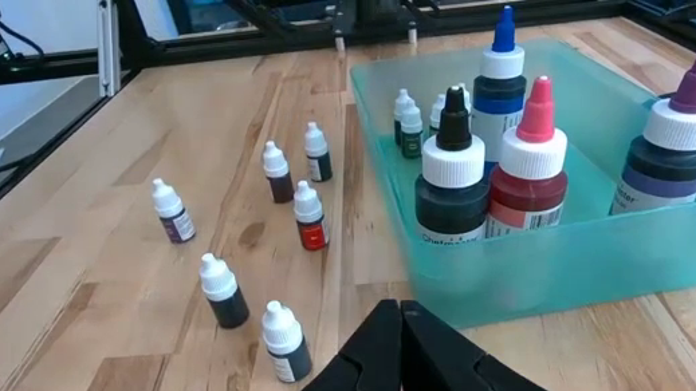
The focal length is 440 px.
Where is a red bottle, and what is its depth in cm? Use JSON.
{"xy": [529, 176], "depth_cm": 19.3}
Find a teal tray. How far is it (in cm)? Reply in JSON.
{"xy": [602, 259], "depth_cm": 20.3}
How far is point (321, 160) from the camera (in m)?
0.352
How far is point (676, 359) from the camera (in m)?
0.206
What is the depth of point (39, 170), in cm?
43.3
